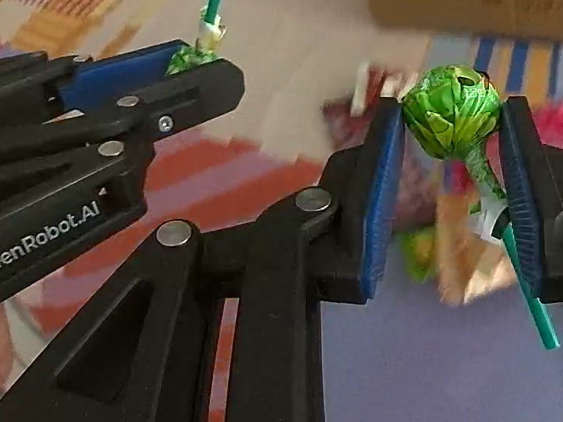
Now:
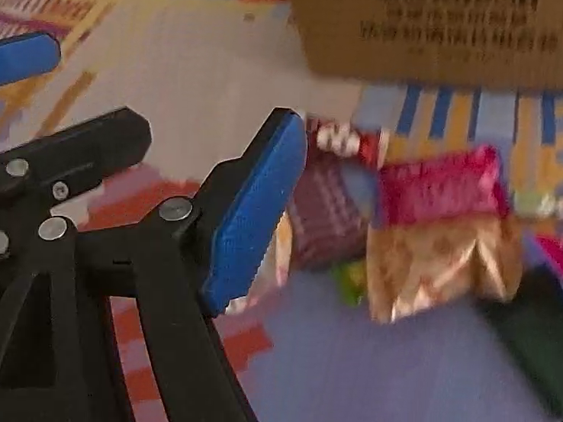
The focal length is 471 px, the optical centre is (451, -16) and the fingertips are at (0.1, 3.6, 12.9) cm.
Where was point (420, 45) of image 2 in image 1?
out of view
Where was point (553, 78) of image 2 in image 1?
out of view
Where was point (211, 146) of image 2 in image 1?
[260, 99]
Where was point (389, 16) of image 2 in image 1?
out of view
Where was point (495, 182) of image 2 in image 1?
out of view
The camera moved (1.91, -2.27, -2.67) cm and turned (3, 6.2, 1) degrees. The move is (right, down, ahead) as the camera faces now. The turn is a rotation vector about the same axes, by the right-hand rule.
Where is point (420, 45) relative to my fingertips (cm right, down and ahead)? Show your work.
In image 1: out of view, so can't triangulate
Depth by eye ≈ 32.2 cm
Right of the camera = (x - centre x) · depth / focal length = (420 - 451) · 32.2 / 471 = -2.1 cm
Down from the camera = (y - centre y) · depth / focal length = (45 - (-16)) · 32.2 / 471 = 4.2 cm
Offset = (right, down, depth) - fingertips = (-2.1, 4.2, 32.2) - (0.1, 3.6, 12.9) = (-2.2, 0.6, 19.3) cm
If I closed now, would that point be between the fingertips? no
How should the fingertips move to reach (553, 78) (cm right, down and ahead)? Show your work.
In image 1: out of view, so can't triangulate
Depth by eye ≈ 32.3 cm
Right of the camera ≈ 7.2 cm
Down from the camera ≈ 6.6 cm
Offset = (right, down, depth) - fingertips = (7.2, 6.6, 32.3) - (0.1, 3.6, 12.9) = (7.1, 3.0, 19.4) cm
If I closed now, would that point be between the fingertips? no
